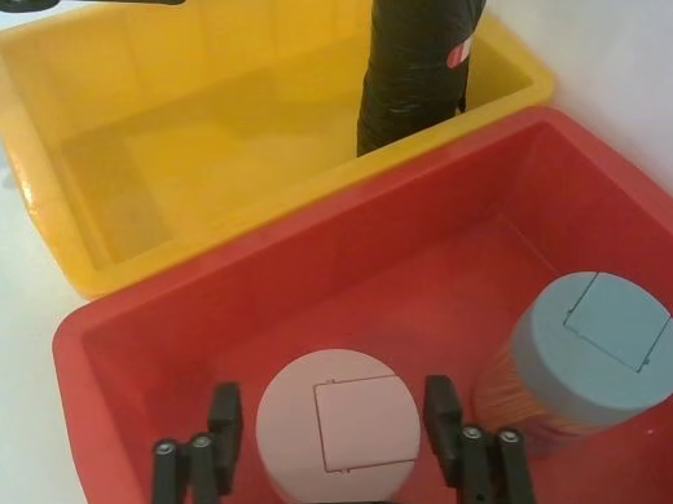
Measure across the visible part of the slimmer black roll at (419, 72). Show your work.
Actual size ≈ 4.5 cm
Endpoints: (367, 66), (466, 79)
Size in the image = √((466 − 367)² + (79 − 66)²) = 100 px
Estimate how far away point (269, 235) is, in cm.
20.2
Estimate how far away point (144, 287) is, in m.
0.190
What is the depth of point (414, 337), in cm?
25.1
